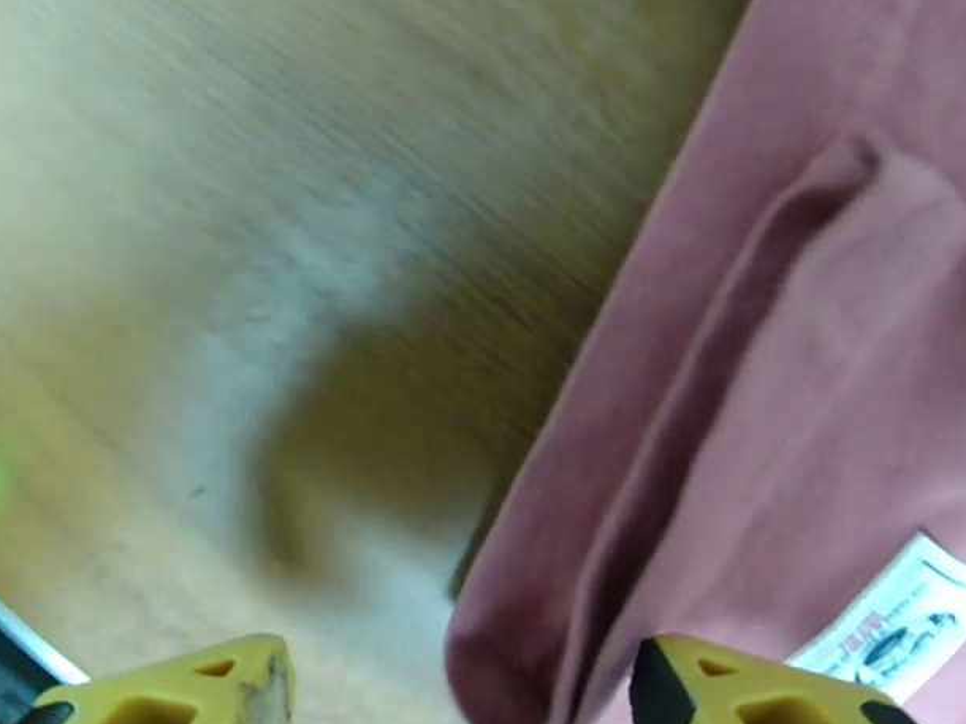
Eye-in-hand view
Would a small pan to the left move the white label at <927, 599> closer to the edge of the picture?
Yes.
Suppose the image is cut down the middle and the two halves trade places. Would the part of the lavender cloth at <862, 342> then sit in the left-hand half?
Yes.
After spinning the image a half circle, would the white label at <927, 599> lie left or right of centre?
Left.
